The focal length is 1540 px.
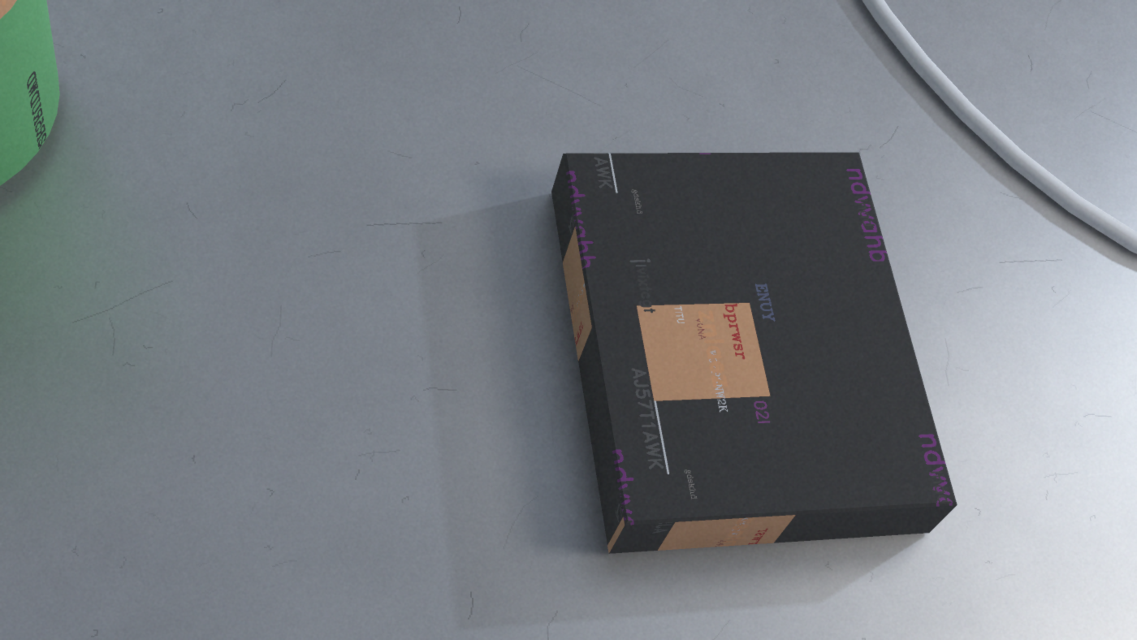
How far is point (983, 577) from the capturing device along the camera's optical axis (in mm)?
440

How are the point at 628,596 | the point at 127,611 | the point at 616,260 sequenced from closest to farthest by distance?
the point at 127,611 → the point at 628,596 → the point at 616,260

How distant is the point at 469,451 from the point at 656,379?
5.6 cm

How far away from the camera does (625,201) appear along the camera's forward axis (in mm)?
456

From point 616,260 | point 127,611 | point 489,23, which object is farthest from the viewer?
point 489,23

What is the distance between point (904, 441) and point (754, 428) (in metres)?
0.04

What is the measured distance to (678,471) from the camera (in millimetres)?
414

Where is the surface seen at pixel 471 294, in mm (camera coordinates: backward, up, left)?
(-456, 8, 29)

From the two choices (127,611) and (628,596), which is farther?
(628,596)

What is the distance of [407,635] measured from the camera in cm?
40.0

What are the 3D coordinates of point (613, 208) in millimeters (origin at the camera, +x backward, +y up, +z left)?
(-454, 33, -13)

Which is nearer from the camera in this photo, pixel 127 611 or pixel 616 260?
pixel 127 611

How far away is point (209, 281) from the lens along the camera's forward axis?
0.44 m

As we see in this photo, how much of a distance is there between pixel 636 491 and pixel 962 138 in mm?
194

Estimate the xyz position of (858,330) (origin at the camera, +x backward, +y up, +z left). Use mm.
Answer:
(-448, -3, -84)

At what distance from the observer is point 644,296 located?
440 mm

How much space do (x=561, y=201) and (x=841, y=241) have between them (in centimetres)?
8.5

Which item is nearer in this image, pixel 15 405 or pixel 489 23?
pixel 15 405

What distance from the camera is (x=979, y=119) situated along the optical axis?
520 millimetres

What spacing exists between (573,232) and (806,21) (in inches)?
5.55

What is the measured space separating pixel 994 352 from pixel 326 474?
21.0 cm

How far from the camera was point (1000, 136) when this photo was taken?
0.52 metres

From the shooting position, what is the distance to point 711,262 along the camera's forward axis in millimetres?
450
